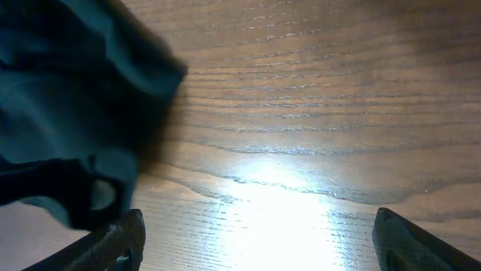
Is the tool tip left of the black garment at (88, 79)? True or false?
false
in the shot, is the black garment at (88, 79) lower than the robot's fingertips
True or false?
false
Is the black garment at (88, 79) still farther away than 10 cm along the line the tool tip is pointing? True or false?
true
